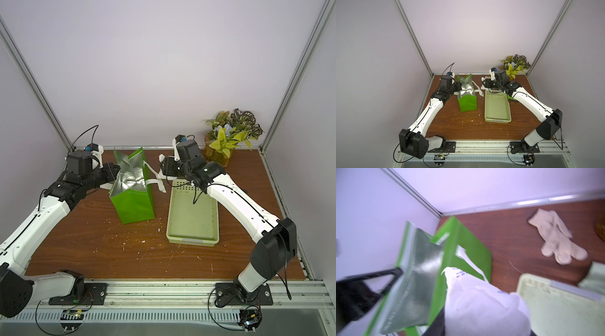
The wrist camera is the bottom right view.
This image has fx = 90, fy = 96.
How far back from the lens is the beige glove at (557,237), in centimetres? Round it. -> I'd estimate 30 cm.
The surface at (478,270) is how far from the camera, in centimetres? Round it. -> Approximately 25 cm.
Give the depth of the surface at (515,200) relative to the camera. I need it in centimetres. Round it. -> Somewhere near 44 cm.
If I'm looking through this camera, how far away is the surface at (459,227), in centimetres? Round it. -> The surface at (459,227) sits about 23 cm away.
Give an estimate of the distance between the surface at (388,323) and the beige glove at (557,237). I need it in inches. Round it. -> Best guess: 19 in.
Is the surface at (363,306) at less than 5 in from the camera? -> No
